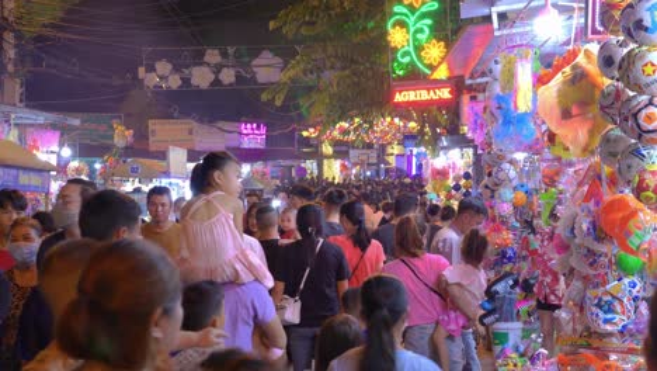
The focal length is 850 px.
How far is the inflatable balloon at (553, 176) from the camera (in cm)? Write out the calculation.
Edge pixels: (552, 163), (552, 187)
Actual size ≈ 24.3 cm
Size in pixels = 187 - 163 = 24 px
Depth = focal length * actual size / size in pixels = 850 * 24.3 / 24 = 860.6 cm
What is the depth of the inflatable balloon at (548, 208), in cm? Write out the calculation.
Edge pixels: (553, 187), (544, 224)
Actual size ≈ 38.7 cm
Size in pixels = sqrt((553 - 544)^2 + (224 - 187)^2) = 38 px
Depth = focal length * actual size / size in pixels = 850 * 38.7 / 38 = 865.7 cm
